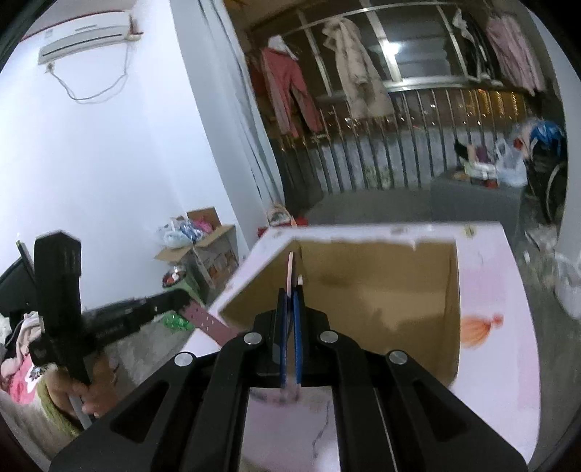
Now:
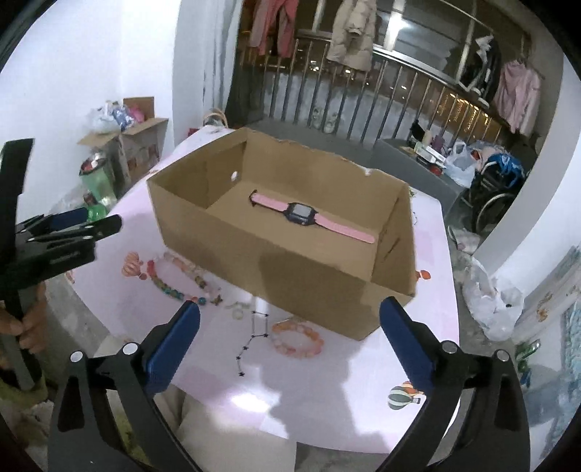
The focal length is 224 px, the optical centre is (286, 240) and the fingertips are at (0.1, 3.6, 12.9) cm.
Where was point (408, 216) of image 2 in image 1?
[456, 280]
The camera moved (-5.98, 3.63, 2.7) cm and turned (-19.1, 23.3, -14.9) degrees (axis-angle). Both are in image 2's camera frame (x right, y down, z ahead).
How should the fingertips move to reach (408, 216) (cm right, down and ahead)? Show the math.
Match in image 1: (456, 280)
Lens distortion: too large to triangulate
Depth ≈ 25.0 cm
Right of the camera ≈ 15.2 cm
Down from the camera ≈ -3.0 cm
Offset = (right, down, depth) − fingertips = (15.2, -3.0, 25.0) − (0.1, 3.6, 12.9) = (15.1, -6.6, 12.1) cm
Between the fingers? no
